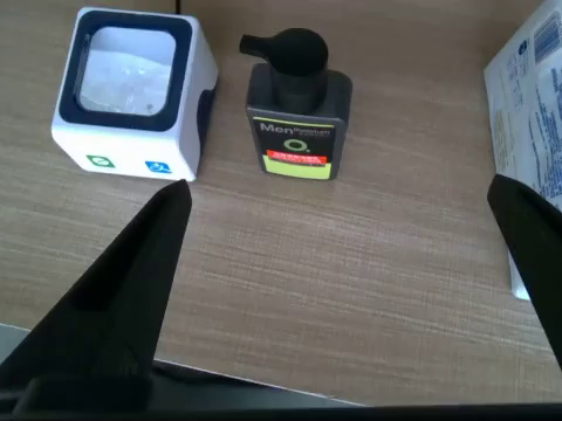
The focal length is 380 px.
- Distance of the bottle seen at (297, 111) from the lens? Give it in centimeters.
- Looks like 22.4 centimeters.
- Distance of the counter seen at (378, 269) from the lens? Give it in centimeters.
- Looks like 29.6 centimeters.
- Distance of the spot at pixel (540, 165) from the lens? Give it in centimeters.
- Looks like 25.0 centimeters.
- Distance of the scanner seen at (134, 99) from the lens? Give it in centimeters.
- Looks like 27.9 centimeters.
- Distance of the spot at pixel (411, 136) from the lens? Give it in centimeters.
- Looks like 32.5 centimeters.
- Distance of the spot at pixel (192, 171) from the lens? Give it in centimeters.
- Looks like 30.5 centimeters.
